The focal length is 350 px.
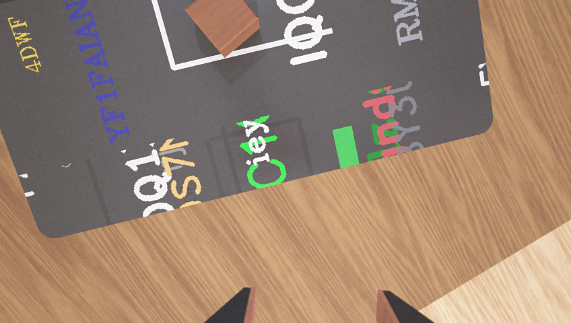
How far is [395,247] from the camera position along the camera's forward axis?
0.266m

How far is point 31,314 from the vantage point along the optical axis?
0.842 feet

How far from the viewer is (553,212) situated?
0.886 feet

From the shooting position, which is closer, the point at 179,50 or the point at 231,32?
the point at 231,32

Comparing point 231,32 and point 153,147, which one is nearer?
point 231,32

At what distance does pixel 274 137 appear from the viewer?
9.69 inches

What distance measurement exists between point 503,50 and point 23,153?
1.110 feet

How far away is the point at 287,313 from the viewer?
27.0 cm

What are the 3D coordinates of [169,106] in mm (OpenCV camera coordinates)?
(-79, -37, 238)

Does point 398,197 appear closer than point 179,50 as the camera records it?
No

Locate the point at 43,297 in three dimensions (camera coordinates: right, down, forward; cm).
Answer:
(-17.6, 9.9, 25.5)

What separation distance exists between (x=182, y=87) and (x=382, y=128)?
0.141 meters

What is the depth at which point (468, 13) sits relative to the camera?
24.1 centimetres

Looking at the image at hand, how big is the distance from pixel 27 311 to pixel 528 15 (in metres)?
0.415

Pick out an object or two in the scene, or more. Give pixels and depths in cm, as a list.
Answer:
- cube (224, 22): 20.3 cm

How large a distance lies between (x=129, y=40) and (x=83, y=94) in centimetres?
4.8

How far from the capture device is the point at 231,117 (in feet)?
0.794

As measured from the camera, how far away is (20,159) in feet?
0.779
